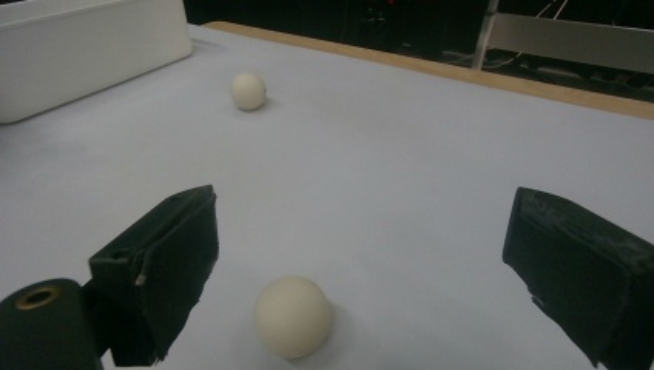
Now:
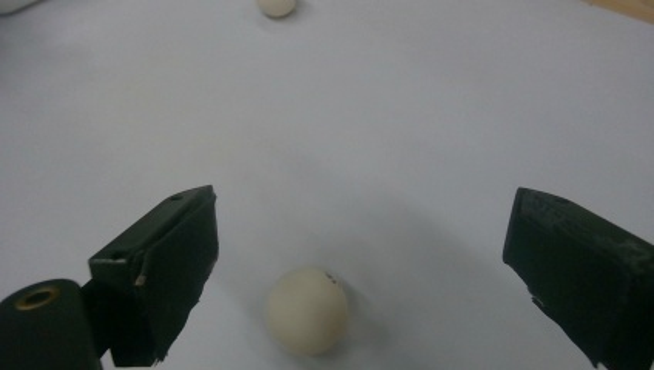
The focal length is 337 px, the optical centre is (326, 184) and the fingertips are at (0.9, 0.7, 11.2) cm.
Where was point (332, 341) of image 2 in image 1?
[317, 343]
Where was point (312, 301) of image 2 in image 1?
[300, 301]
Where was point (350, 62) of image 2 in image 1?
[314, 136]
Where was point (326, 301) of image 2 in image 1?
[311, 303]
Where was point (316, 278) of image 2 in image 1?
[303, 283]
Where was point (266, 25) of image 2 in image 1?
[241, 116]
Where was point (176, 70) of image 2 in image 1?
[164, 151]
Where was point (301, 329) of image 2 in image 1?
[290, 326]
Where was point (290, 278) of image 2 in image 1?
[278, 285]
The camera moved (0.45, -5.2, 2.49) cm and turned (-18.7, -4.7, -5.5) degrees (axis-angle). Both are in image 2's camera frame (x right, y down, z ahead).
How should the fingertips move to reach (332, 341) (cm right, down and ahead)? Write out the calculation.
Match in image 1: (317, 343)
Lens distortion: small
With the camera's turn undone = (317, 343) rotated by (18.7, 4.7, 5.5) degrees = (336, 223)
Shift in y = 223 - 341 = -118 px
Pixels from centre = 223 - 184 = 39 px
Depth = (focal length * move down - pixels from centre * move ahead) / shift = (337 * (-5.2) - 39 * 2.49) / (-118) = (-1752.4 - 97.11) / (-118) = -1849.51 / (-118) = 15.7 cm
Right of the camera = (x - centre x) * depth / focal length = (332 - 326) * 15.7 / 337 = 0.3 cm
Down from the camera = (y - centre y) * depth / focal length = (341 - 184) * 15.7 / 337 = 7.3 cm
From the fingertips = (right, down, depth) - fingertips = (0.3, 7.3, 15.7) - (0.9, 0.7, 11.2) = (-0.6, 6.6, 4.5) cm
Between the fingers? no
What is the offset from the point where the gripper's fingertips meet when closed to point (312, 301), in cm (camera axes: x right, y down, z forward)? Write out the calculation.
Match in image 1: (300, 301)
Lens distortion: small
With the camera's turn undone = (300, 301) rotated by (18.7, 4.7, 5.5) degrees = (323, 185)
Shift in y = 185 - 301 = -116 px
Pixels from centre = 185 - 184 = 1 px
Depth = (focal length * move down - pixels from centre * move ahead) / shift = (337 * (-5.2) - 1 * 2.49) / (-116) = (-1752.4 - 2.49) / (-116) = -1754.89 / (-116) = 15.1 cm
Right of the camera = (x - centre x) * depth / focal length = (312 - 326) * 15.1 / 337 = -0.6 cm
Down from the camera = (y - centre y) * depth / focal length = (301 - 184) * 15.1 / 337 = 5.2 cm
From the fingertips = (right, down, depth) - fingertips = (-0.6, 5.2, 15.1) - (0.9, 0.7, 11.2) = (-1.5, 4.5, 3.9) cm
Between the fingers? no
